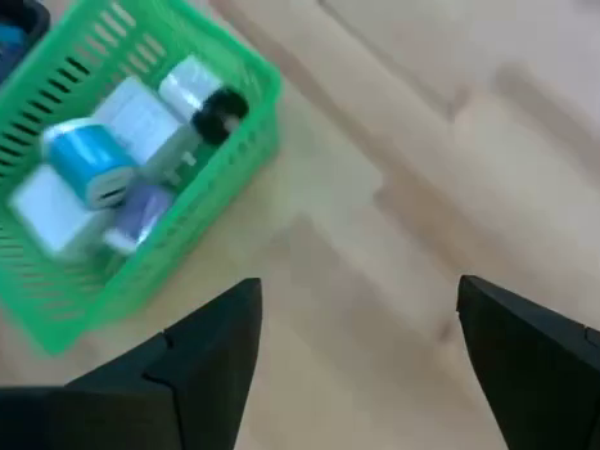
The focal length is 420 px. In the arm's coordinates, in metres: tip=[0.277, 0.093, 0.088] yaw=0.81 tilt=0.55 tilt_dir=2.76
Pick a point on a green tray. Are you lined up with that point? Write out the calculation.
Green tray: at (116, 39)
Spot straight below the gripper: (397, 295)
Offset right in the image ≈ -0.140 m
Offset up in the image ≈ 0.131 m
Image right, in the arm's axes = (cos(yaw), sin(yaw)) = (cos(0.81), sin(0.81)) = (0.689, 0.724)
Image up, in the arm's axes = (-sin(yaw), cos(yaw)) = (-0.724, 0.689)
Move = offset right × image right + offset up × image up = -0.140 × (0.689, 0.724) + 0.131 × (-0.724, 0.689) = (-0.191, -0.011) m
Goal = tip + move = (0.277, 0.093) + (-0.191, -0.011) = (0.086, 0.082) m
Distance to move = √((-0.191)² + (-0.011)²) = 0.191 m
Lined up (within 0.02 m)? 0.191 ≥ 0.02, so no
